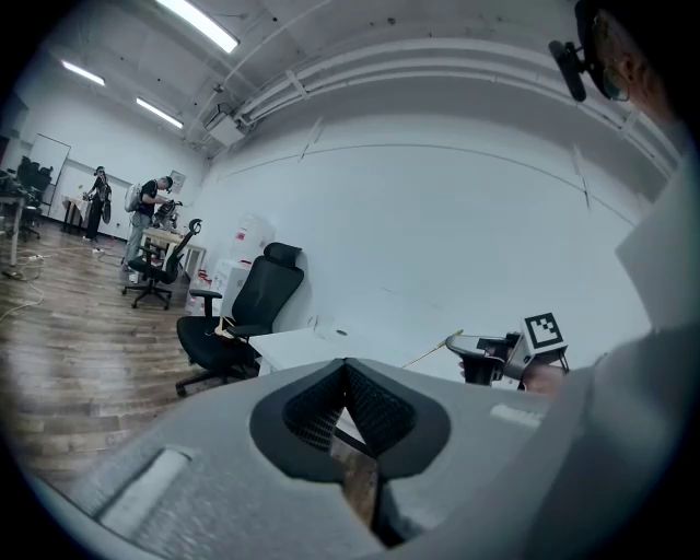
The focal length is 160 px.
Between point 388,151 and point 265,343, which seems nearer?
point 265,343

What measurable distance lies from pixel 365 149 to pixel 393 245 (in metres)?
0.922

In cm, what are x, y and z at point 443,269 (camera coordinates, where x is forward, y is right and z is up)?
(83.4, 52.2, 4.5)

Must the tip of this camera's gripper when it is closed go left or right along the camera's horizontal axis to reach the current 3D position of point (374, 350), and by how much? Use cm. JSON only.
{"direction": "right", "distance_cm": 12.4}

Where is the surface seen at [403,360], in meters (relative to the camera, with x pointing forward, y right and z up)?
(0.750, 0.272, -0.412)

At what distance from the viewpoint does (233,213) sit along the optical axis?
1.991 m

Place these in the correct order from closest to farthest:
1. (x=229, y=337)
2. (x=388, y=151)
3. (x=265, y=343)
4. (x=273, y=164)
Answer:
(x=265, y=343)
(x=229, y=337)
(x=388, y=151)
(x=273, y=164)

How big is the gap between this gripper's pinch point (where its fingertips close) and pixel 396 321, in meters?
0.857

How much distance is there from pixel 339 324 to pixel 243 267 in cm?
97.8

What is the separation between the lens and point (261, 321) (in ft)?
3.521

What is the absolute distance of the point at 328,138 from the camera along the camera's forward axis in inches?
56.15

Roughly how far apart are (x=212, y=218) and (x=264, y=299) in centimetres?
254.2

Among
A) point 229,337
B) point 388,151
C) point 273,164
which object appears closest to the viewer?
point 229,337

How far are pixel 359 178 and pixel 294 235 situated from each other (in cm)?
70.1

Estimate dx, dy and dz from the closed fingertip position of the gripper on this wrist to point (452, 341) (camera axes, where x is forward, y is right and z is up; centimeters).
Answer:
(14.3, 17.5, -6.0)

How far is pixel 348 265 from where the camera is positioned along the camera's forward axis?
1088mm

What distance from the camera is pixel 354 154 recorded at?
122.3 cm

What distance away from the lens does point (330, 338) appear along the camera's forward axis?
30.43 inches

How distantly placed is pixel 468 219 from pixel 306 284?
115.3cm

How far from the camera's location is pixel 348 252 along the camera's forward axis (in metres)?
1.103

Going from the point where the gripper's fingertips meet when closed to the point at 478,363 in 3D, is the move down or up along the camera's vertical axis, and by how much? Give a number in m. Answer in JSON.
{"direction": "down", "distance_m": 0.089}

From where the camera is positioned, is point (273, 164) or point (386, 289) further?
point (273, 164)

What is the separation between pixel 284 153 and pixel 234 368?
7.683ft

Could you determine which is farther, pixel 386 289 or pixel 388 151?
pixel 388 151

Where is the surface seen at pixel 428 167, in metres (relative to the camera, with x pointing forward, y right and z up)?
(0.941, 0.544, 0.753)

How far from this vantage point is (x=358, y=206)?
1.126 metres

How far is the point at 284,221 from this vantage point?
143.6cm
